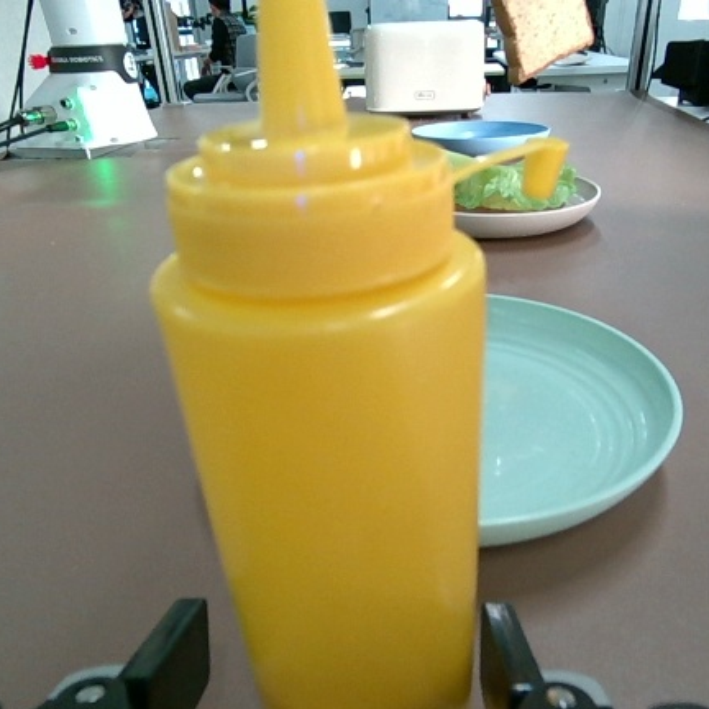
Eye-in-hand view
Does the mint-green plate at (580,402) lie on the left-hand or right-hand side of the gripper?

Going by the photo, right.

Estimate the distance between the fingertips and the yellow squeeze bottle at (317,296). A rough figure will do.

approx 5 inches

From the fingertips, how far forward (along the gripper axis) is the mint-green plate? A rough figure will do.

That'd be 5 inches.

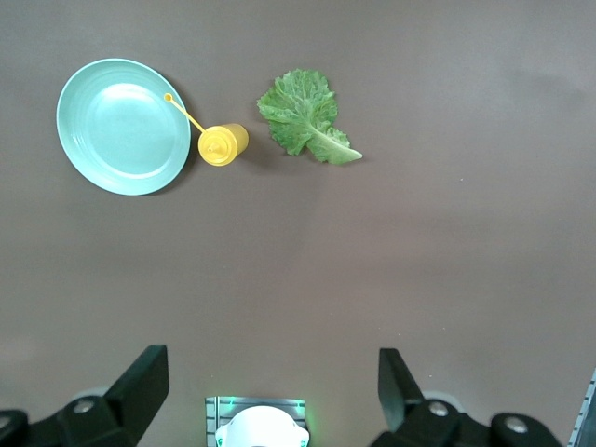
Does the green lettuce leaf lie on the left-hand or right-hand side of the gripper?

Going by the photo, right.

From the fingertips, how far forward (along the gripper axis) is the green lettuce leaf? A rough figure will do.

That'd be 16 inches.

